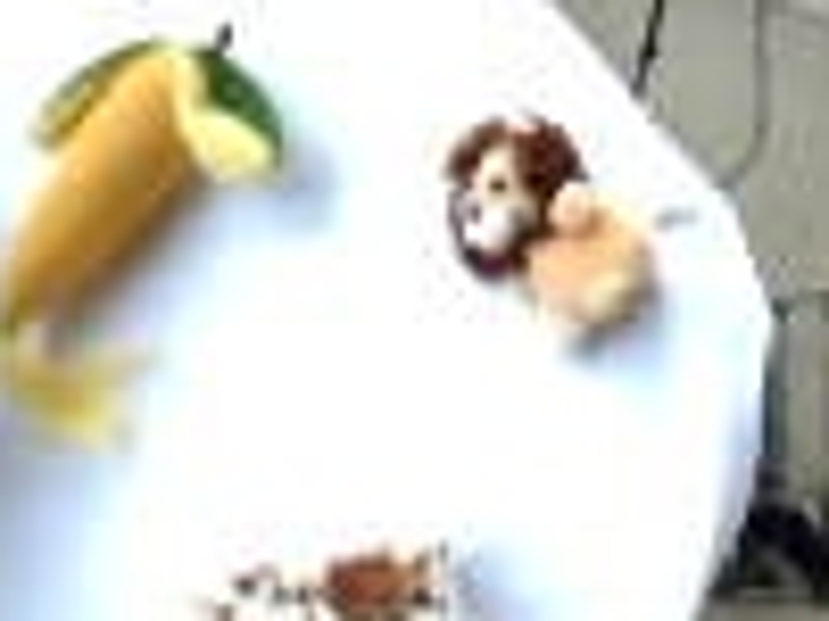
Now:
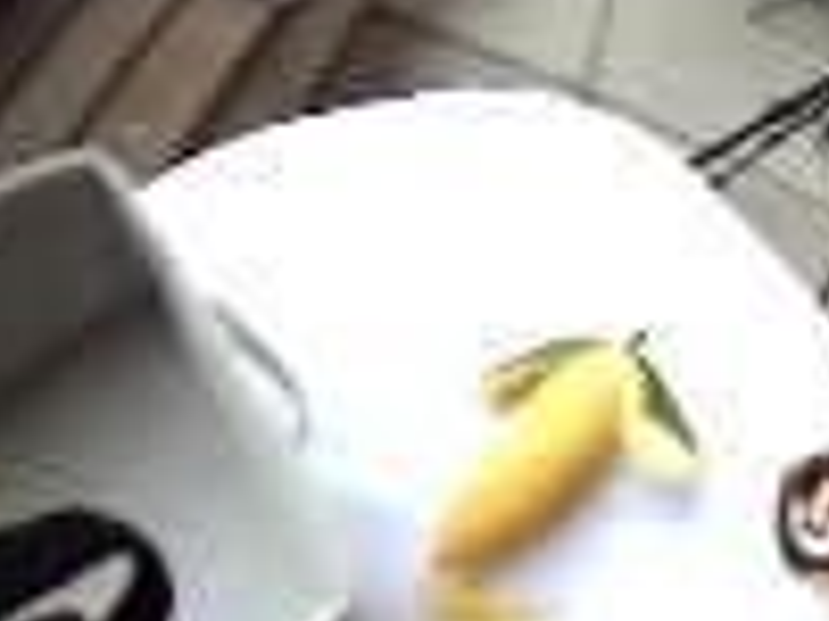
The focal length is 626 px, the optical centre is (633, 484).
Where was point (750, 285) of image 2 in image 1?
out of view
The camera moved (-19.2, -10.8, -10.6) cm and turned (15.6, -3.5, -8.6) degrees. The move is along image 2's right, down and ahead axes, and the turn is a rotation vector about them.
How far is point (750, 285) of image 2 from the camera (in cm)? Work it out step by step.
Match in image 1: out of view, so can't triangulate
Depth ≈ 56.9 cm
